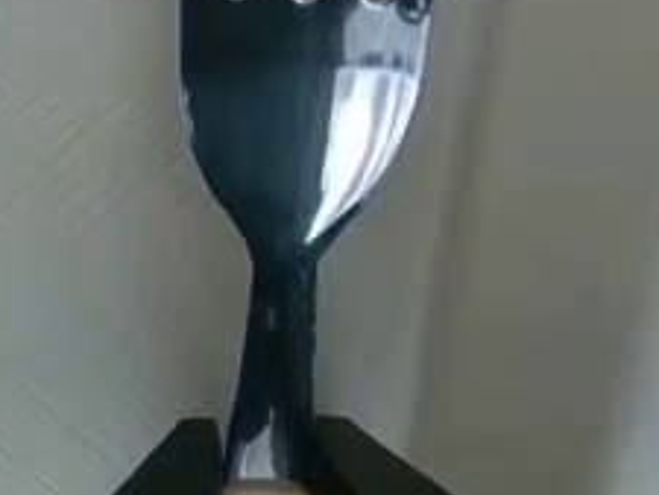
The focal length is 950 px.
<question>how far away is the surface at (262, 297) from the camera in this shot</question>
<answer>3.9 in.</answer>
<question>how far is it the surface at (262, 297) to the surface at (490, 279)</question>
<answer>1.2 in.</answer>
<question>Is the surface at (235, 48) further away from the camera than the surface at (537, 279)? Answer yes or no.</question>
<answer>No.</answer>
<question>Estimate how far from the lens the surface at (364, 350) is.</question>
<answer>4.6 in.</answer>
<question>Is distance camera to the surface at (71, 490) smaller than 9 in? Answer yes or no.</question>
<answer>Yes.</answer>
